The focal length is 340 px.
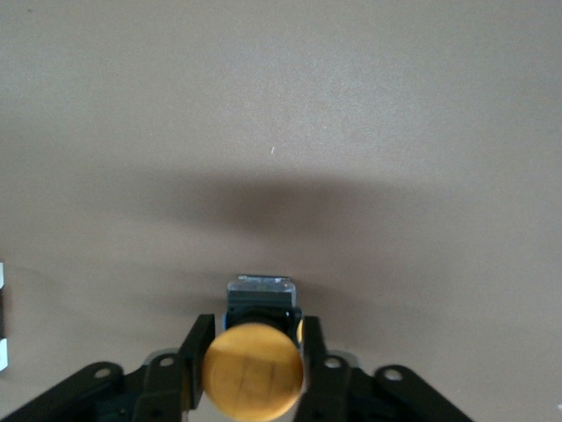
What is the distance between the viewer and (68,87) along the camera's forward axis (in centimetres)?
19.0

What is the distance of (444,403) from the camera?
0.314 ft

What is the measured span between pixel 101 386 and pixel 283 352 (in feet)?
0.200

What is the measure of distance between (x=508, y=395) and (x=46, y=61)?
33.1 centimetres

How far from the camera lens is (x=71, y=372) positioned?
0.220 meters

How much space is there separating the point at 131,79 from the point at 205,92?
0.042m

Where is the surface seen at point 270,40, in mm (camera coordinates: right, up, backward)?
(-7, 91, -179)

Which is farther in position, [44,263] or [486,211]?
[44,263]

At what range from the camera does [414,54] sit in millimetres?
175

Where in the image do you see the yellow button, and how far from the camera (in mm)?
(252,369), 126 mm

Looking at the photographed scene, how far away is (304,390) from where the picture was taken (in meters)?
0.134

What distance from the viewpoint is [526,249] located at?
0.188m

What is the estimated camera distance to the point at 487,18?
17.1 centimetres

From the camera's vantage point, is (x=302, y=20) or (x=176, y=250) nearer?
(x=302, y=20)

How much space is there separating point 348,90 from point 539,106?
0.100m

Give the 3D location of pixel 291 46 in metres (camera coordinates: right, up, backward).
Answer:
(0.004, 0.088, -0.179)

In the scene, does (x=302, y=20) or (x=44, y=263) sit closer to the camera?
(x=302, y=20)

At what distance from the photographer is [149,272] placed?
0.672ft
